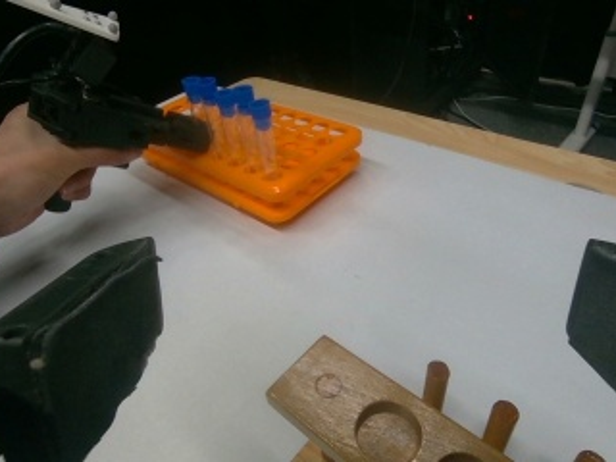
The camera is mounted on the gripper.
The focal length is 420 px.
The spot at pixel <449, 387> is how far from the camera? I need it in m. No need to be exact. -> It's about 0.24 m away.
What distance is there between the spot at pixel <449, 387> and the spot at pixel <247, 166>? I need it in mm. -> They're about 236 mm apart.
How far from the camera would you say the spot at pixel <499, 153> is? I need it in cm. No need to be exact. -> It's 46 cm away.
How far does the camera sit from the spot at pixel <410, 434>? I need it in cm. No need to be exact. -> Approximately 15 cm.
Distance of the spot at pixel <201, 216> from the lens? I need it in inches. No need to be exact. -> The spot at pixel <201, 216> sits about 16 in away.
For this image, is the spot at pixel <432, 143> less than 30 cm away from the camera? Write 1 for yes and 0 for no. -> 0
